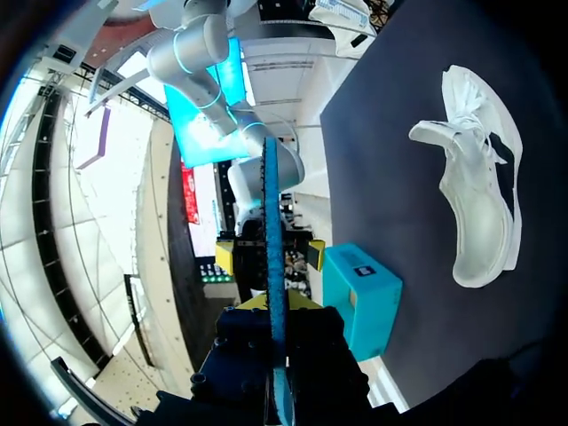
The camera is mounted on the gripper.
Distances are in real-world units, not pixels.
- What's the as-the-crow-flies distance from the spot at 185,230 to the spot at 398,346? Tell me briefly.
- roughly 7.13 m
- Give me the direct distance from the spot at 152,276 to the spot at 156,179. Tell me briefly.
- I'd say 2.97 m.
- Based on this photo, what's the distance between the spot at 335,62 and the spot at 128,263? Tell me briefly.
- About 6.65 m apart.
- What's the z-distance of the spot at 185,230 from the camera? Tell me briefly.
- Maybe 6.33 m.
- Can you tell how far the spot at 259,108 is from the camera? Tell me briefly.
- 4.74 m or so.
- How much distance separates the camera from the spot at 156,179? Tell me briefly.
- Maybe 4.68 m.
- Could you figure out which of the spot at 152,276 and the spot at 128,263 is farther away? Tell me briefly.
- The spot at 152,276, I'd say.
